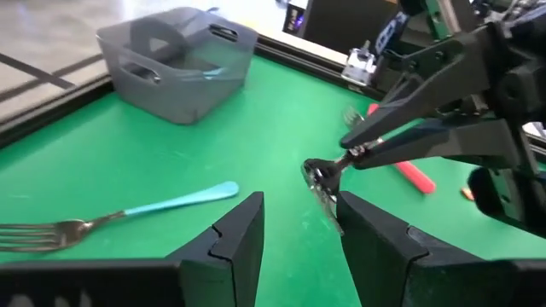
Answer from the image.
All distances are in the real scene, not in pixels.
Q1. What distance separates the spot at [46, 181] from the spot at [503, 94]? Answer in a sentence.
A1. I get 14.2 inches.

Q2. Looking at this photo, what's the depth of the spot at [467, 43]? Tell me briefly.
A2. 5.3 inches.

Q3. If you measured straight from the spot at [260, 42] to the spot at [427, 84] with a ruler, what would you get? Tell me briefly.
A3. About 19.7 inches apart.

